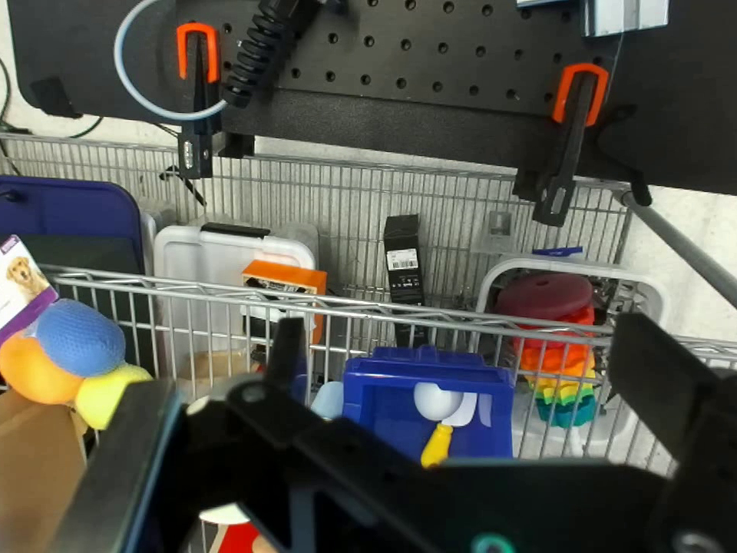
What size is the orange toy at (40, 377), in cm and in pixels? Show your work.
Real size ≈ 8.2 cm
Endpoints: (2, 345), (68, 401)
Apparent size = √((68 − 2)² + (401 − 345)²) = 87 px
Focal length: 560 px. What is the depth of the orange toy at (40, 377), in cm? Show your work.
Distance = focal length × real size / apparent size = 560 × 8.2 / 87 = 52.8 cm
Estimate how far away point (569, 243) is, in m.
1.07
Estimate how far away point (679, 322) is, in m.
1.11
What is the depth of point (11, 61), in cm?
120.5
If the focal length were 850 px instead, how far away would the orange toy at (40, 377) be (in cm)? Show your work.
Distance = focal length × real size / apparent size = 850 × 8.2 / 87 = 80.1 cm
